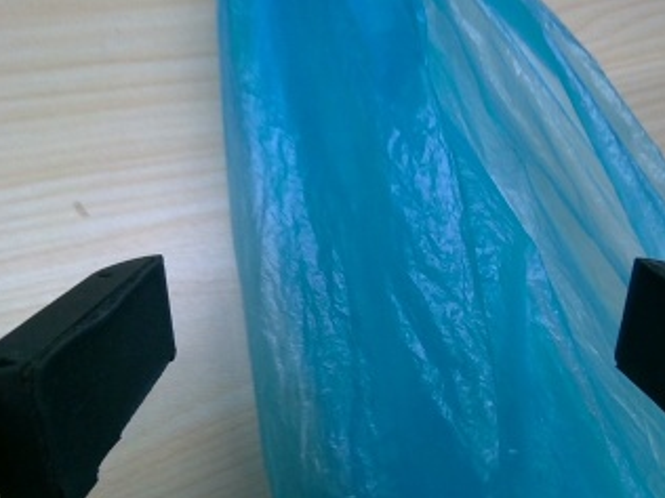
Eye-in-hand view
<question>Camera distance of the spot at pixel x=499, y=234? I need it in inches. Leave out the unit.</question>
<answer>6.3</answer>
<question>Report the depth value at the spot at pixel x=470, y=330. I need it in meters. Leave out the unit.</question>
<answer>0.143</answer>
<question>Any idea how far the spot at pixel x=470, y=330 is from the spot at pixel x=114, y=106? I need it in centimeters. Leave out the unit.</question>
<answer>15.4</answer>
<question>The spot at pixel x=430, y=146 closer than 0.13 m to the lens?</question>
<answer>no</answer>
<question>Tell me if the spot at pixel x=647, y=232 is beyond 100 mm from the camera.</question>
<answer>yes</answer>
